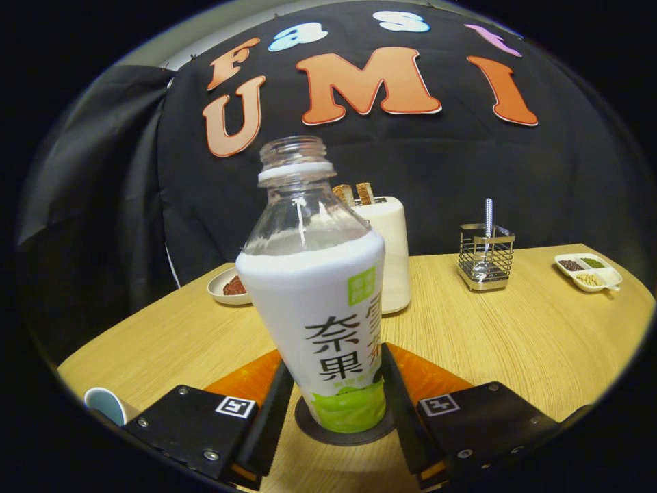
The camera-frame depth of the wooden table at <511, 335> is 0.182 m.
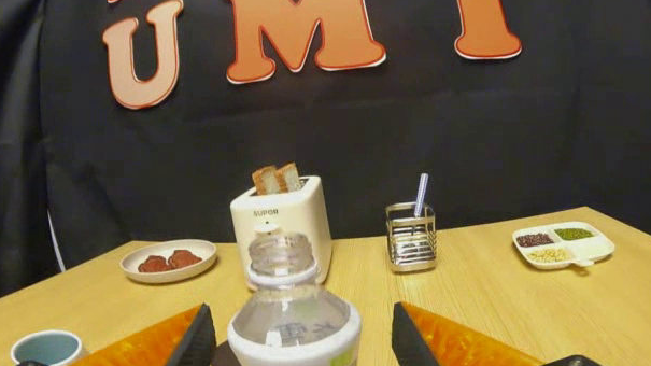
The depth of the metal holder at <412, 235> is 0.484 m.
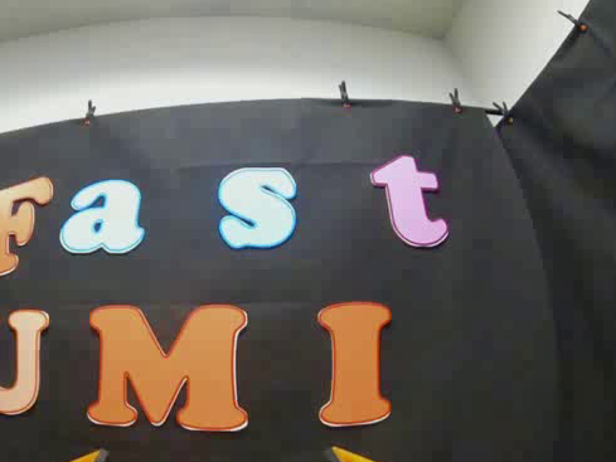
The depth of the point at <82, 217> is 0.886 m.
